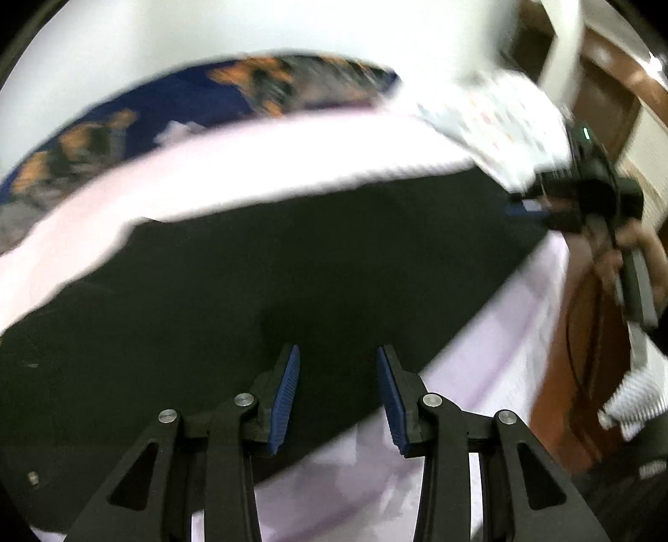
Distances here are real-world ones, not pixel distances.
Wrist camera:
The Euclidean distance from point column 207, row 401 to point column 285, row 222 measures 16 cm.
The Euclidean distance from point column 339, row 237 to point column 531, row 233 measures 29 cm.
The Euclidean distance from point column 342, row 473 to point column 402, row 76 measures 90 cm.
Along the optical axis, point column 531, row 233 is offset behind point column 339, row 237 by 8 cm.
